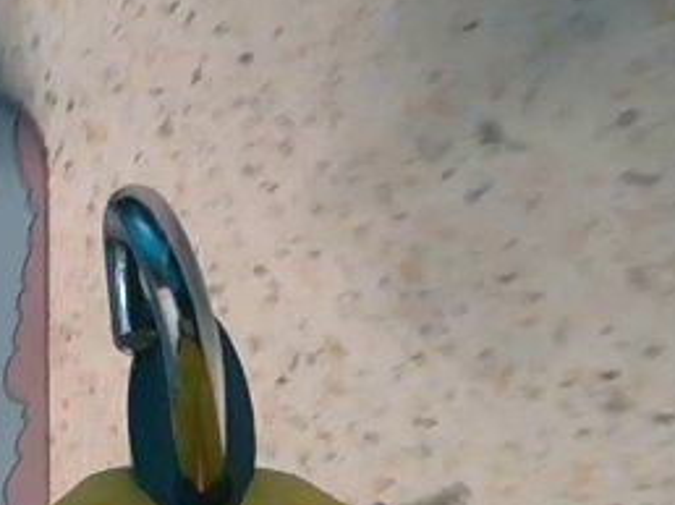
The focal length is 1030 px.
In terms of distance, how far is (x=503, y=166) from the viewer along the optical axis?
5.58 inches

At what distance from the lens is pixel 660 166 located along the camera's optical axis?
0.127 meters

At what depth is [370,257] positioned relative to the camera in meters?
0.163

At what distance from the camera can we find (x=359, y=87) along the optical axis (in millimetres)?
155

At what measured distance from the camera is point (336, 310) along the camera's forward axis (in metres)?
0.172

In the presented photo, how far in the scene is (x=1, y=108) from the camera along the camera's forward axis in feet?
0.725

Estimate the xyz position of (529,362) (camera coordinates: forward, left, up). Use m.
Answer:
(0.148, -0.026, -0.015)

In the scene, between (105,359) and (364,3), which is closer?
(364,3)

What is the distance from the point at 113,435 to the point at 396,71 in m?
0.123

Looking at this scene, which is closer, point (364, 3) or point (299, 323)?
point (364, 3)

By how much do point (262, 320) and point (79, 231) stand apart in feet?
0.190

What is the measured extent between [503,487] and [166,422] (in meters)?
0.079

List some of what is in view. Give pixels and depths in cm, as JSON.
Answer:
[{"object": "padlock", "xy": [181, 370], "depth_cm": 9.0}]

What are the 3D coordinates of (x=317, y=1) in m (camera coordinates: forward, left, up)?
(0.155, 0.003, 0.039)

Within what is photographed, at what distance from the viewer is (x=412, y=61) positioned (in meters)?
0.147

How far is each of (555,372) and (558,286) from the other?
0.013 m

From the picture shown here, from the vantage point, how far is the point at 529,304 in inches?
5.72

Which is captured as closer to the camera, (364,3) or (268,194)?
(364,3)
